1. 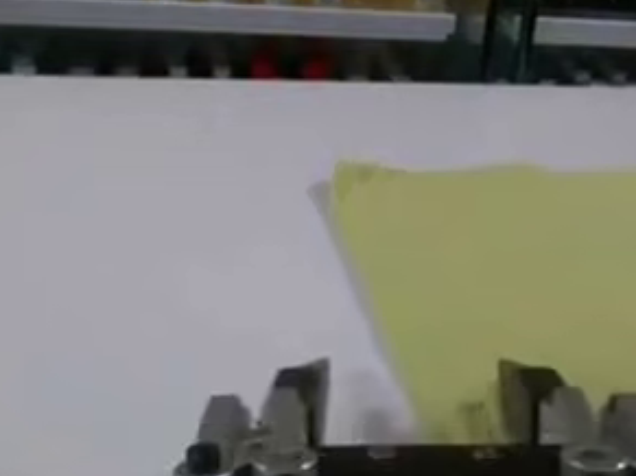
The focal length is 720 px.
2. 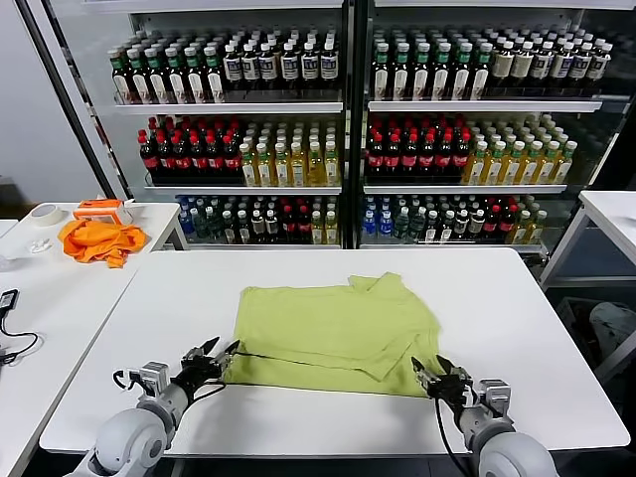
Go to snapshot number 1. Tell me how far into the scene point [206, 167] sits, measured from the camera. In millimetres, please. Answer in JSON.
{"value_mm": 407}
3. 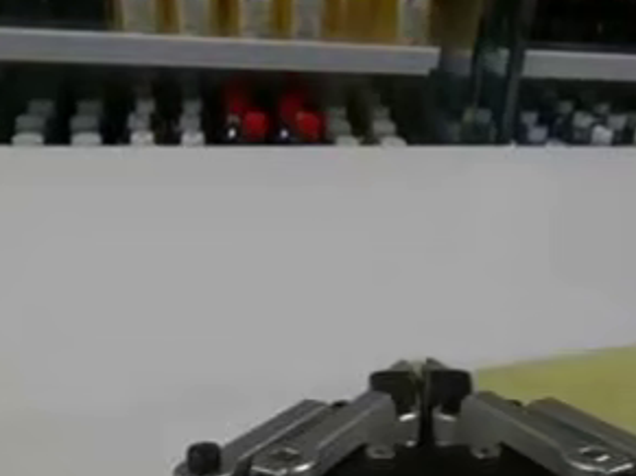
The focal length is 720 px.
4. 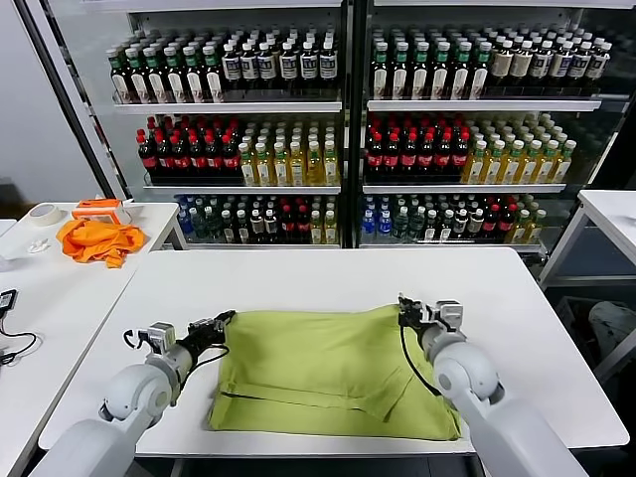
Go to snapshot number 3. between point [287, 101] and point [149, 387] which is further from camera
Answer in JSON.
{"value": "point [287, 101]"}
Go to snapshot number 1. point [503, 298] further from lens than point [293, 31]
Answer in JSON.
{"value": false}
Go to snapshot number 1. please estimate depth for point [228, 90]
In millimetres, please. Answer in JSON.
{"value_mm": 504}
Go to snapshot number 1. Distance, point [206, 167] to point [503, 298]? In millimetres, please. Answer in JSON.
{"value_mm": 183}
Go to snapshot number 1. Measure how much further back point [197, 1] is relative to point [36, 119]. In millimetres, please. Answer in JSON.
{"value_mm": 541}
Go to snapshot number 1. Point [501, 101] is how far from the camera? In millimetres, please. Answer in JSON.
{"value_mm": 524}
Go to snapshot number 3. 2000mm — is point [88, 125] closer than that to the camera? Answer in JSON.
{"value": true}
